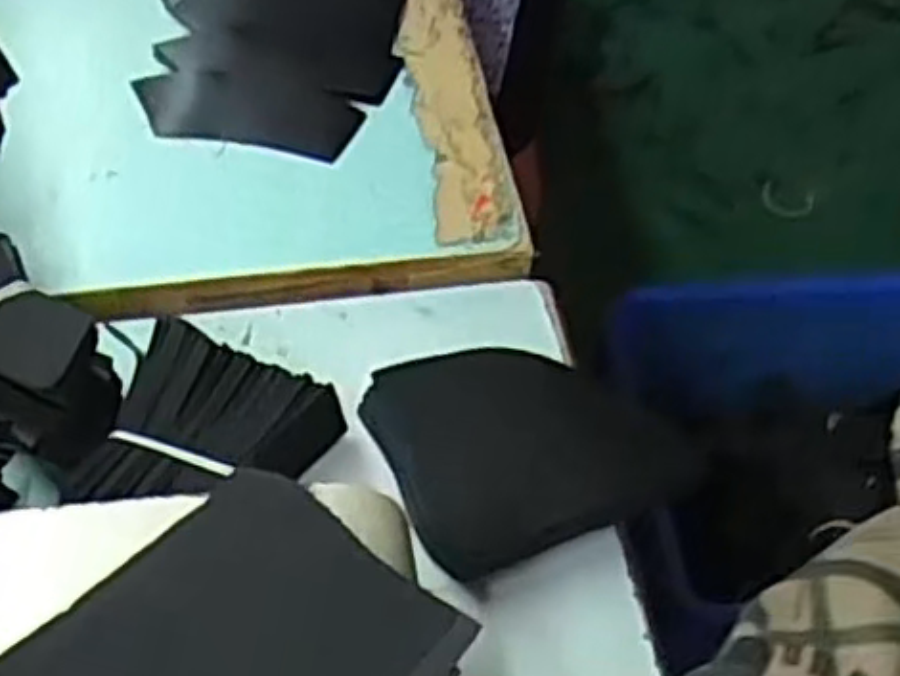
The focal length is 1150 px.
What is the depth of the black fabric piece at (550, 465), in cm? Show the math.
Opposite edges: (420, 541), (684, 433)
True span ~ 16.1 cm
Apparent span = sqrt((684 - 420)**2 + (541 - 433)**2) = 285 px
Depth = focal length * true span / apparent span = 1150 * 16.1 / 285 = 65.0 cm
